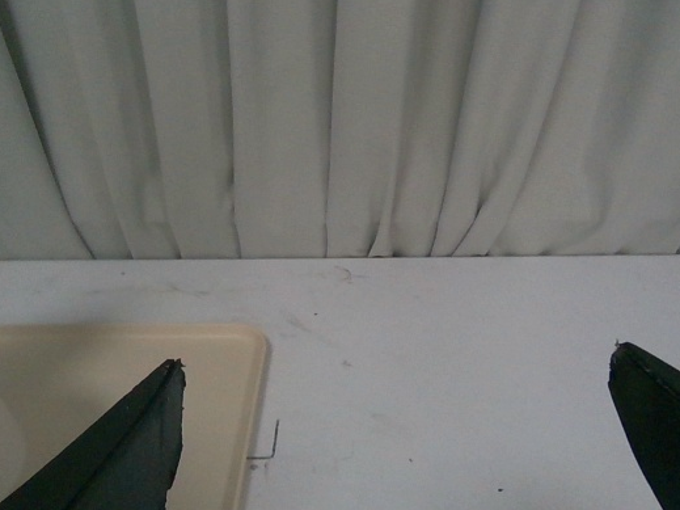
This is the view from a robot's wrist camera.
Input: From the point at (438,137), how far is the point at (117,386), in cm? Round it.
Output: 39 centimetres.
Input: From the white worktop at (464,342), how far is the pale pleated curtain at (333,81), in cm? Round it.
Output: 28 centimetres.
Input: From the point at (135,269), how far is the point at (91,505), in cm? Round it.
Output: 58 centimetres.
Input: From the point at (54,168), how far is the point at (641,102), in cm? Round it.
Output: 61 centimetres.
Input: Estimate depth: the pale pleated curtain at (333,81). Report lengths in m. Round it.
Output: 0.48 metres.
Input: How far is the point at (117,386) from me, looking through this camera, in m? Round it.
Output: 0.45 metres.
